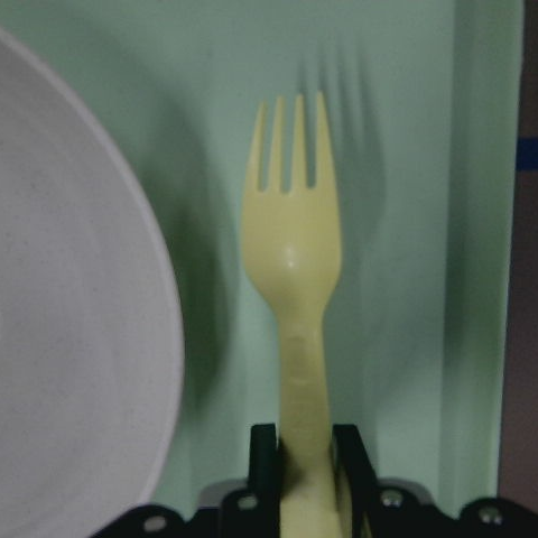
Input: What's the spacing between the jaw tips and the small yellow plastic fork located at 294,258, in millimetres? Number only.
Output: 62
